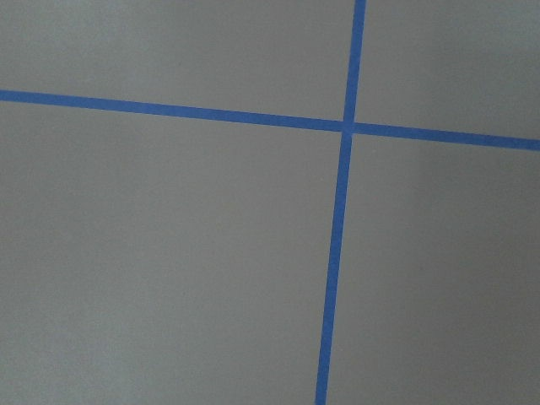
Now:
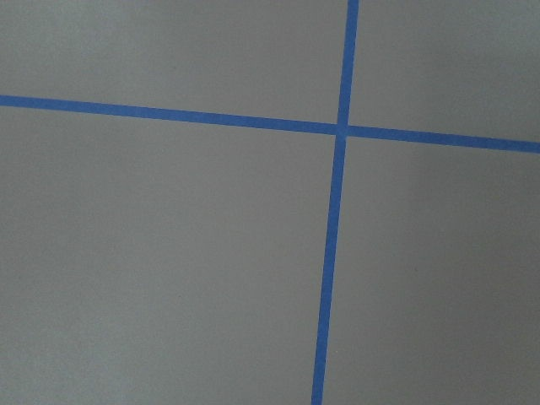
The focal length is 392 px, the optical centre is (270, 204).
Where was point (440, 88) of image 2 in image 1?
[446, 85]
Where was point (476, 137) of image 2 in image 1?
[482, 136]
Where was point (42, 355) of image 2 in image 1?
[46, 351]
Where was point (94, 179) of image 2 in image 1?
[99, 175]
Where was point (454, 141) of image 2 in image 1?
[460, 139]
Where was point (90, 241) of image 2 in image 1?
[95, 237]
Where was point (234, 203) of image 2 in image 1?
[239, 200]
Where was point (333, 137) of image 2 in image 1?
[339, 134]
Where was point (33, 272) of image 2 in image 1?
[37, 268]
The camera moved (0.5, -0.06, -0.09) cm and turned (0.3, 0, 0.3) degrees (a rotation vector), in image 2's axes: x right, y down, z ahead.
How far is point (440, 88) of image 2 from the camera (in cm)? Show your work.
Match in image 1: (446, 85)
Lens distortion: small
With the camera's turn undone = (446, 85) rotated by (-0.3, 0, -0.3) degrees = (445, 86)
Parallax in x = 445 - 440 = 5 px, too small to triangulate
Estimated depth: about 35.3 cm
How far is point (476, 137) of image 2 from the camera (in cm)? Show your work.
Match in image 1: (482, 136)
Lens distortion: small
With the camera's turn undone = (482, 136) rotated by (-0.3, 0, -0.3) degrees = (481, 137)
Parallax in x = 481 - 476 = 5 px, too small to triangulate
Estimated depth: about 35.2 cm
